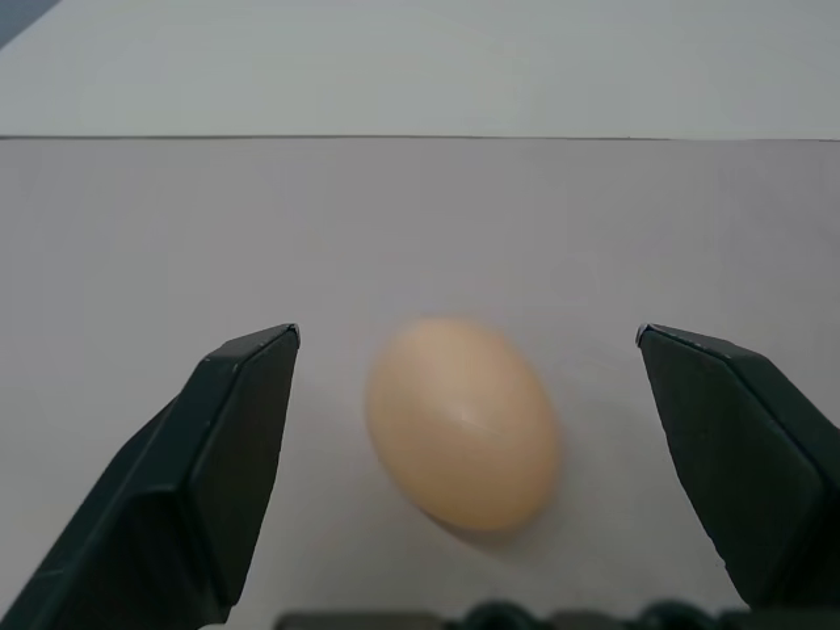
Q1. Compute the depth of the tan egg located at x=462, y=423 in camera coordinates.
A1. ~115 millimeters

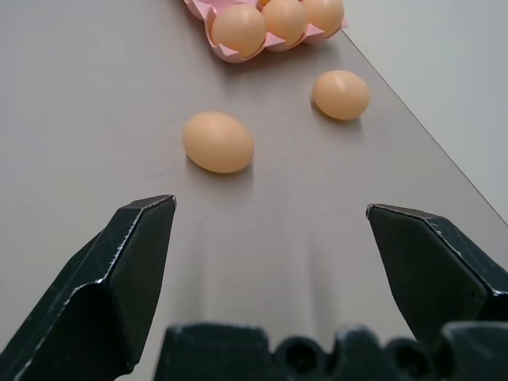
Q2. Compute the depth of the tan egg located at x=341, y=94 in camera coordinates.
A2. ~251 millimeters

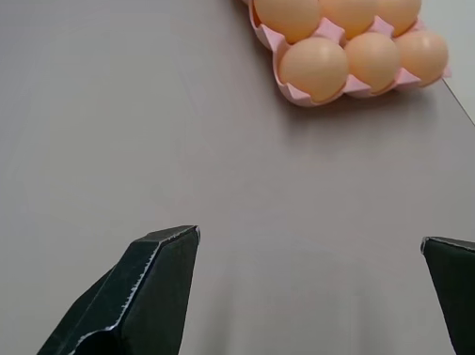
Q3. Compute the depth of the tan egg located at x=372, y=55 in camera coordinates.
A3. ~246 millimeters

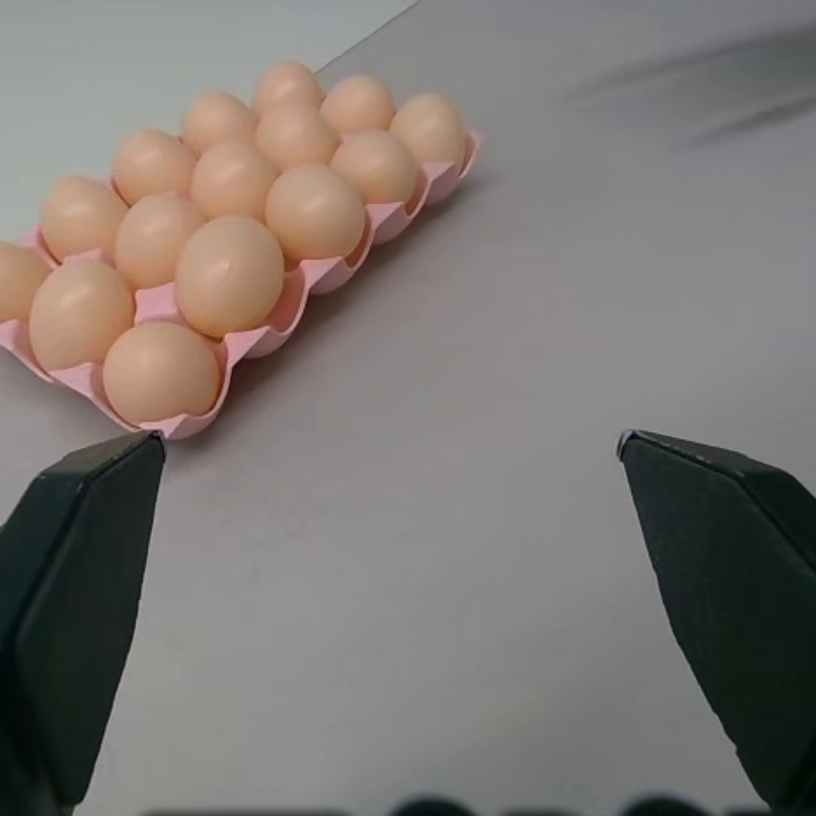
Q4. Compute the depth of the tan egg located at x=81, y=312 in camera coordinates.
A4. ~263 millimeters

